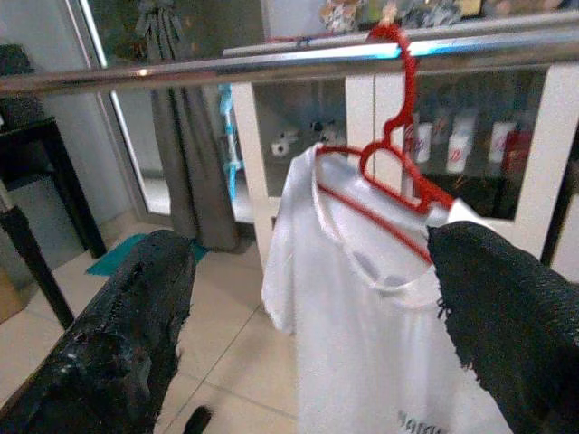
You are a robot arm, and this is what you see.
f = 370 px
the surface at <522, 278> z distance from camera (m): 0.07
excess range of the surface at <536, 206> relative to the surface at <403, 346> (m): 0.38
camera range to the surface at <331, 35> (m): 0.91
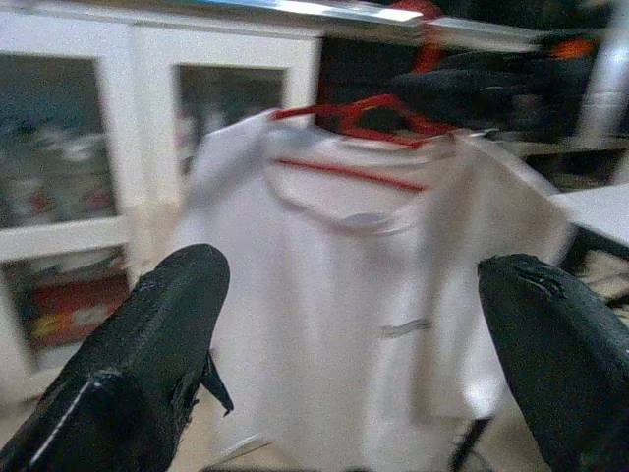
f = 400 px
the surface at <27, 274> z distance from camera (m): 0.83
excess range of the surface at <408, 256> relative to the surface at <570, 389> (m): 0.31
camera range to the surface at <8, 182> (m): 0.78
